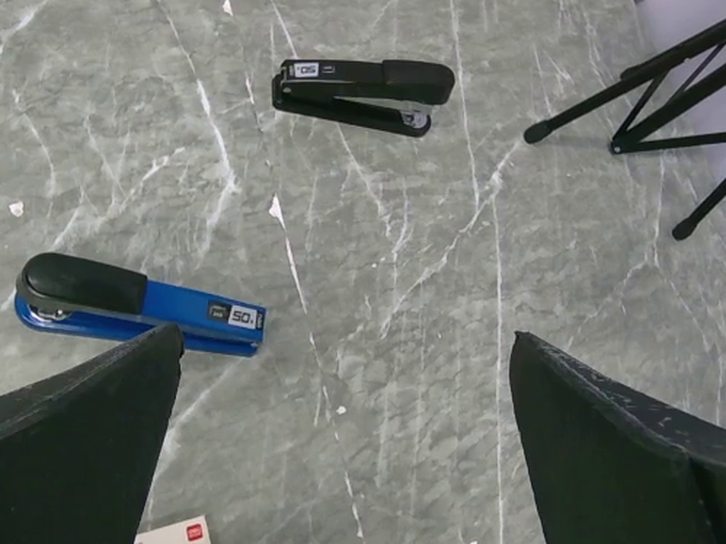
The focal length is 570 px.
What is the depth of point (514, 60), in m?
0.640
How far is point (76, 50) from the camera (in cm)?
42.4
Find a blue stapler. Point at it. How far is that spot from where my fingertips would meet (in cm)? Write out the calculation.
Where the fingertips would meet: pixel (343, 342), depth ≈ 14.9 cm
Blue stapler: pixel (72, 296), depth ≈ 31.1 cm
Ahead = object depth − fingertip depth = 31.1 − 14.9 = 16.2 cm
Right of the fingertips ≈ -15.6 cm
Down from the fingertips ≈ -0.6 cm
Total distance = √(ahead² + right² + down²) = √(16.2² + (-15.6)² + (-0.6)²) = 22.5 cm
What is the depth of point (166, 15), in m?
0.467
